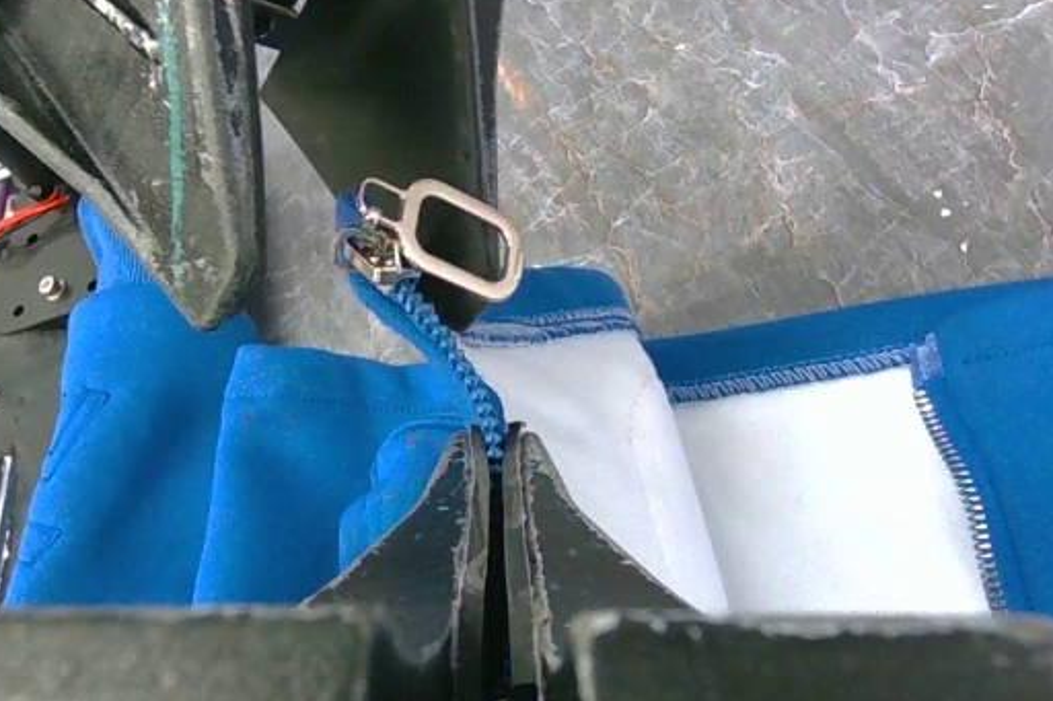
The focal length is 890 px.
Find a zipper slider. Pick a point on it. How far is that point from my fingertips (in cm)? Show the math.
Where the fingertips would meet: pixel (500, 450), depth ≈ 15.0 cm
Zipper slider: pixel (377, 249), depth ≈ 15.5 cm
Forward = object depth - fingertip depth = 15.5 - 15.0 = 0.5 cm
Right of the fingertips ≈ -2.1 cm
Down from the fingertips ≈ -3.4 cm
Distance = √(forward² + right² + down²) = √(0.5² + (-2.1)² + (-3.4)²) = 4.0 cm
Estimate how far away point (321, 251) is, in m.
0.356
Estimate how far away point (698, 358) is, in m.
0.276
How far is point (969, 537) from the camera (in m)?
0.228
